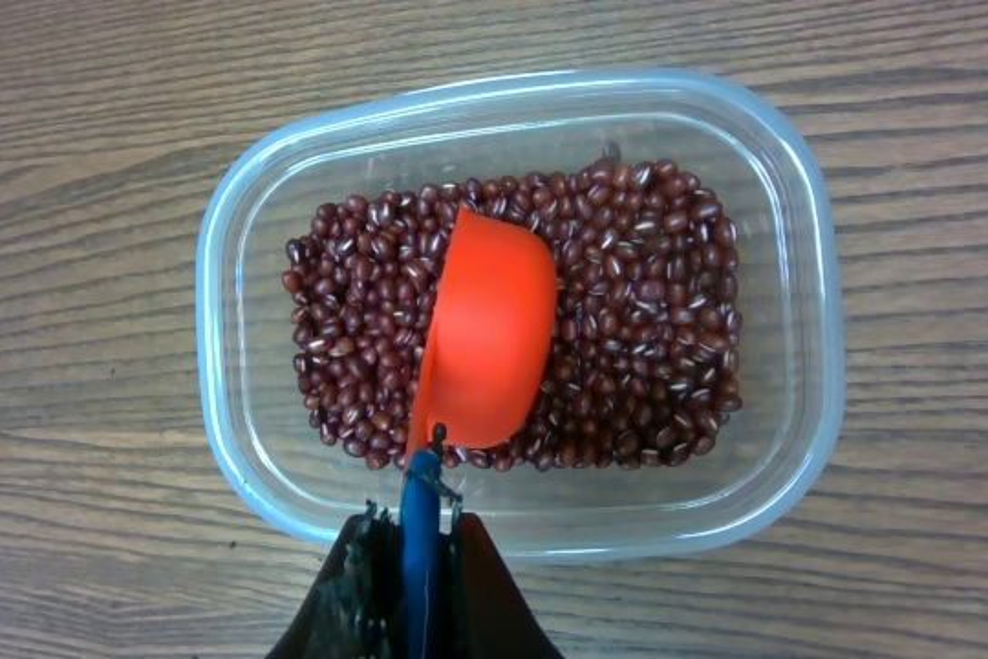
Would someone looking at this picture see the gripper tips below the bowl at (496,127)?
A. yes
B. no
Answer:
A.
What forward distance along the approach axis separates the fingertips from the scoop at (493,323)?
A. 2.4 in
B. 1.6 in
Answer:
A.
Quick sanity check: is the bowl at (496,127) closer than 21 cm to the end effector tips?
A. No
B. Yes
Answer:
B.
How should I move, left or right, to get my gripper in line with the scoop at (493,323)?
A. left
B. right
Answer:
B.
